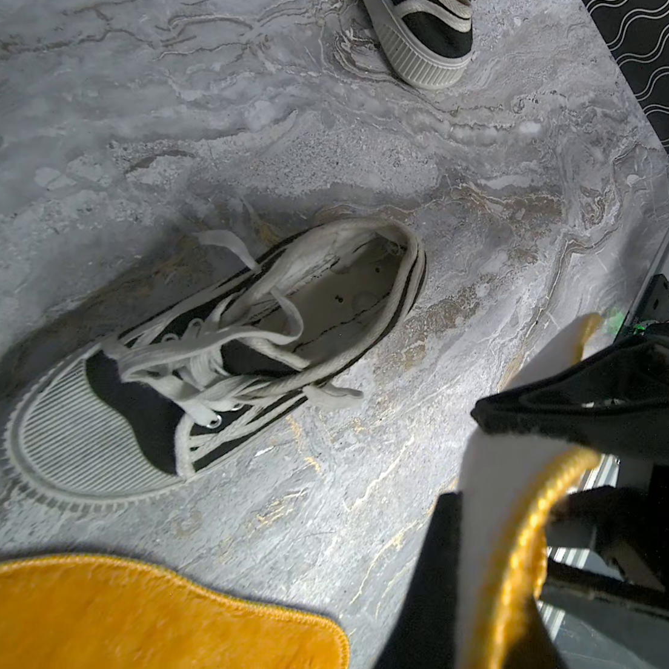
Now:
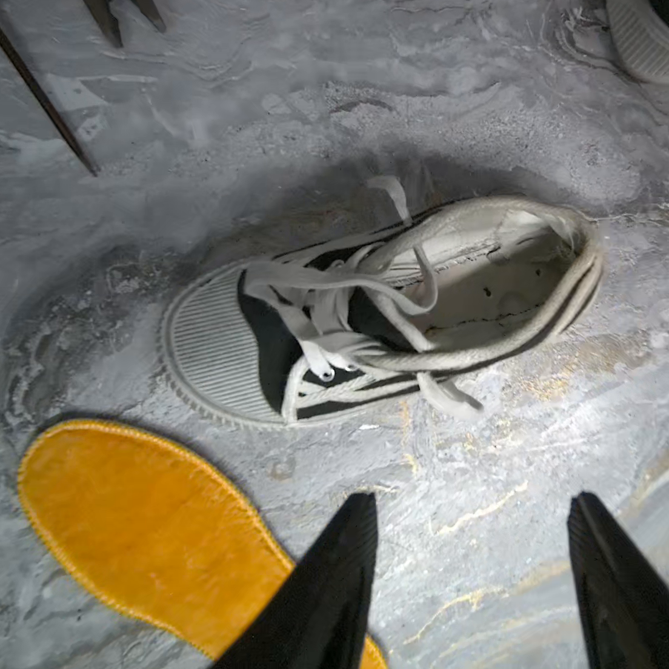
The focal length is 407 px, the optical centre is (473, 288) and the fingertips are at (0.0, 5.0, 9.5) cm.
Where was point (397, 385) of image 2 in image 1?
[285, 404]
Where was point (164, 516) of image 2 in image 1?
[70, 626]
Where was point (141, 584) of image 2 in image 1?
out of view
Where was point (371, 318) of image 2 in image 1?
[248, 359]
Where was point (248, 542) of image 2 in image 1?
[177, 600]
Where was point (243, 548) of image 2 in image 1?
[173, 609]
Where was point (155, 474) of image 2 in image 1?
[43, 593]
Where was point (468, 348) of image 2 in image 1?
[340, 352]
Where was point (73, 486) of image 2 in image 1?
out of view
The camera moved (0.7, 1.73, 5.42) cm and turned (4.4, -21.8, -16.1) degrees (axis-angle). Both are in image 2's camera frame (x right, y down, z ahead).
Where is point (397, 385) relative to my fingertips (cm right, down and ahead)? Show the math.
Match in image 1: (285, 404)
Lens distortion: small, but non-square pixels can throw off triangulation
Estimated depth ≈ 20.6 cm
Right of the camera ≈ -3.8 cm
Down from the camera ≈ 4.6 cm
Offset = (right, down, depth) − fingertips = (-3.8, 4.6, 20.6) − (0.0, 5.0, 9.5) = (-3.8, -0.4, 11.1) cm
Is that point where the fingertips would close? no
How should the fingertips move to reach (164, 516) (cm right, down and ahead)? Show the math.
Match in image 1: (70, 626)
Lens distortion: small, but non-square pixels can throw off triangulation
Estimated depth ≈ 21.7 cm
Right of the camera ≈ -16.5 cm
Down from the camera ≈ 11.4 cm
Offset = (right, down, depth) − fingertips = (-16.5, 11.4, 21.7) − (0.0, 5.0, 9.5) = (-16.5, 6.4, 12.2) cm
Is that point where the fingertips would close? no
